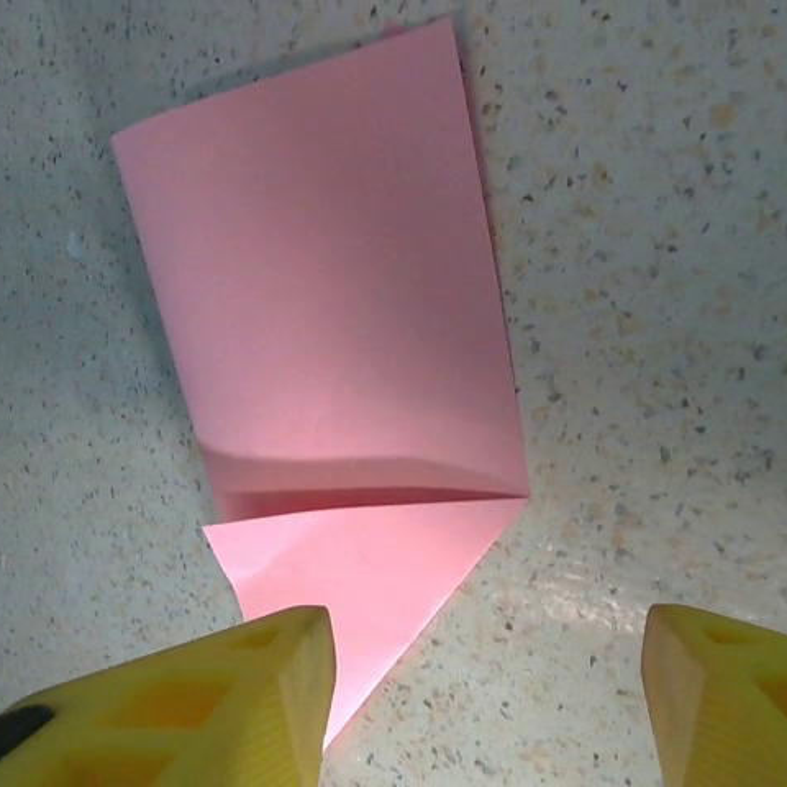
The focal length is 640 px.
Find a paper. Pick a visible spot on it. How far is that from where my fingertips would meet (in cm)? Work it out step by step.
Where the fingertips would meet: pixel (487, 638), depth ≈ 9.3 cm
Paper: pixel (305, 204), depth ≈ 16.8 cm
Forward = object depth − fingertip depth = 16.8 − 9.3 = 7.5 cm
Right of the fingertips ≈ -4.6 cm
Down from the fingertips ≈ -8.6 cm
Total distance = √(forward² + right² + down²) = √(7.5² + (-4.6)² + (-8.6)²) = 12.3 cm
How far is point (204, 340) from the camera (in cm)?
19.3
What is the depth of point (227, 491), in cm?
19.9
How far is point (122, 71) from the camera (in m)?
0.20
